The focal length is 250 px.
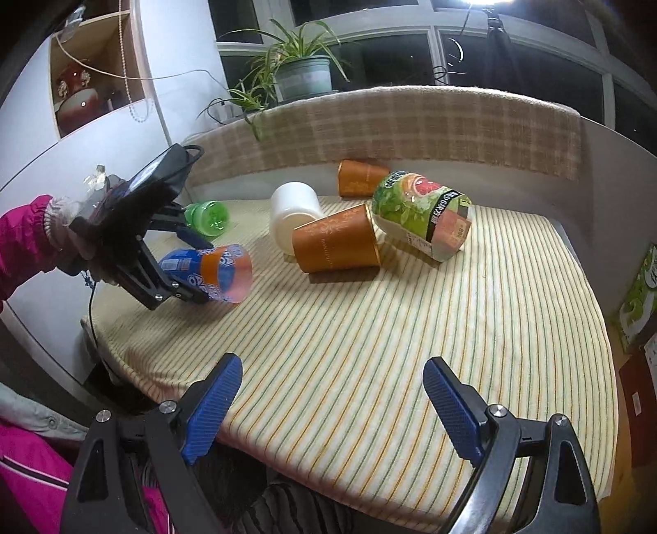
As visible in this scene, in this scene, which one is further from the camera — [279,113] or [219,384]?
[279,113]

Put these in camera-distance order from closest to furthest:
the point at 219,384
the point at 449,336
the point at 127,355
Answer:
the point at 219,384 → the point at 449,336 → the point at 127,355

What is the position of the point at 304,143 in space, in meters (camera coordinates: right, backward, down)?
(-0.051, -0.431, -0.272)

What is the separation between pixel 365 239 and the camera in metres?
0.236

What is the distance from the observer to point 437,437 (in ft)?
0.441

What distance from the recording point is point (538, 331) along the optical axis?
168mm

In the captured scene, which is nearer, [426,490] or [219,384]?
[219,384]

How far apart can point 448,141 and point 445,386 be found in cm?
39.3

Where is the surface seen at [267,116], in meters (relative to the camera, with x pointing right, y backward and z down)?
(-0.125, -0.410, -0.337)

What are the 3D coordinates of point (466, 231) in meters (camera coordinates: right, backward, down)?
(0.156, -0.257, -0.062)

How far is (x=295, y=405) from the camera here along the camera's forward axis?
0.175 meters

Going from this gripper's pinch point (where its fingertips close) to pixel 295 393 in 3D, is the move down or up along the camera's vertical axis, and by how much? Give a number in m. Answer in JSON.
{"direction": "down", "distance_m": 0.047}

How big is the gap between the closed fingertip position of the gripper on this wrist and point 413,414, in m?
0.081

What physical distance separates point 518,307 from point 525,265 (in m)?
0.076

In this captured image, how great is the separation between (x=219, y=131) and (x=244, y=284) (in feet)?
1.445

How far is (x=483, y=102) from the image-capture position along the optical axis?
0.836 ft

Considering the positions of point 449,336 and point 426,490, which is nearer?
point 426,490

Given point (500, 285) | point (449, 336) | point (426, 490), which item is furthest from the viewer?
point (500, 285)

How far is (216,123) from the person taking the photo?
2.013ft

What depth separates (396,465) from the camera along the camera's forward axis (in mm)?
127

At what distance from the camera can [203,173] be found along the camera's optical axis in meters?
0.569

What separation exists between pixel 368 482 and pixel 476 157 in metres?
0.445

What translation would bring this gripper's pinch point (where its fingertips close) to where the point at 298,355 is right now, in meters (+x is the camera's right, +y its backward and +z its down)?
(-0.028, -0.080, 0.024)

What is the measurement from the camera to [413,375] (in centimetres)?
17.5

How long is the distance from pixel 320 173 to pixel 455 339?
0.407 metres

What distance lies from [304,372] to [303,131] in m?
0.422

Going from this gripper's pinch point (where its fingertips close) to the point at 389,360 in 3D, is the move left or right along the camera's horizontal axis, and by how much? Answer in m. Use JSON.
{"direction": "right", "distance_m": 0.046}
